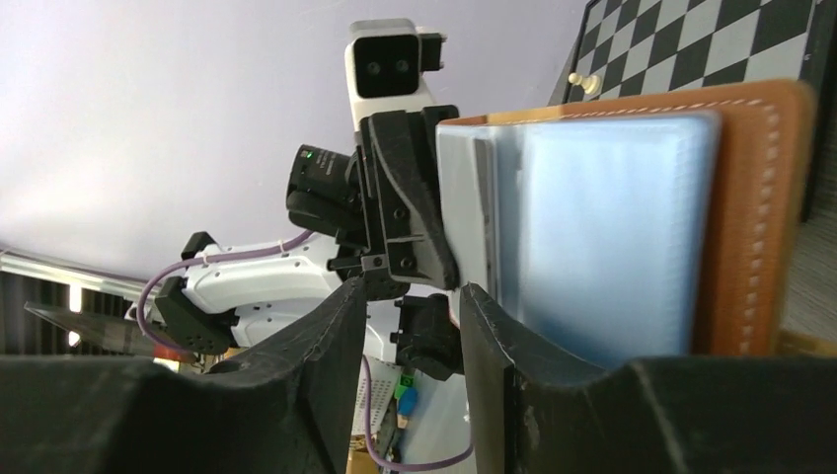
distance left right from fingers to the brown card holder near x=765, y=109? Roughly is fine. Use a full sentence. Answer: Measured sideways from the fingers, the position of the brown card holder near x=765, y=109 is 6 centimetres to the right.
